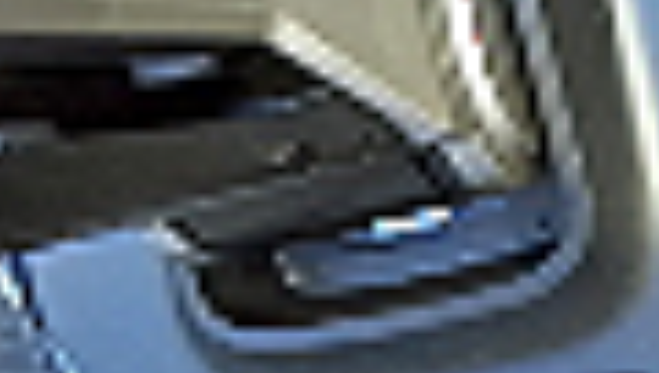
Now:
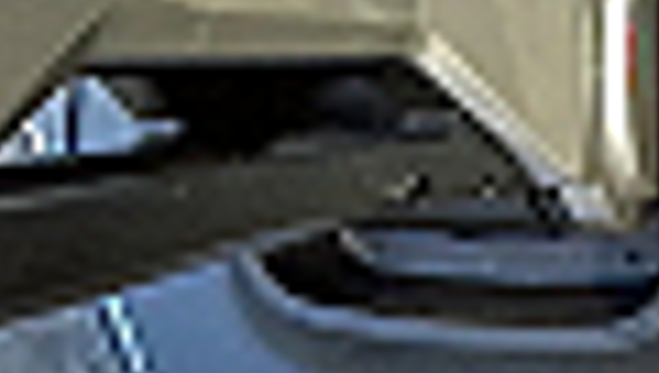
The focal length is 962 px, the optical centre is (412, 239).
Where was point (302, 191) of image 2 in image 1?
[188, 155]
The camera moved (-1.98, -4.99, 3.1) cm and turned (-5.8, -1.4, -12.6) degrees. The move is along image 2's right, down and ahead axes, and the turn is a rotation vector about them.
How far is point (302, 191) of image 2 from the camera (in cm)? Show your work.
Same point in image 1: (188, 155)
Lens distortion: small
With the camera's turn undone = (188, 155) rotated by (5.8, 1.4, 12.6) degrees = (244, 12)
Parallax in y = 12 - 191 = -179 px
Pixels from centre = 12 - 239 = -227 px
Depth = (focal length * move down - pixels from centre * move ahead) / parallax = (962 * (-4.99) - (-227) * 3.1) / (-179) = (-4800.38 - (-703.7)) / (-179) = -4096.68 / (-179) = 22.9 cm
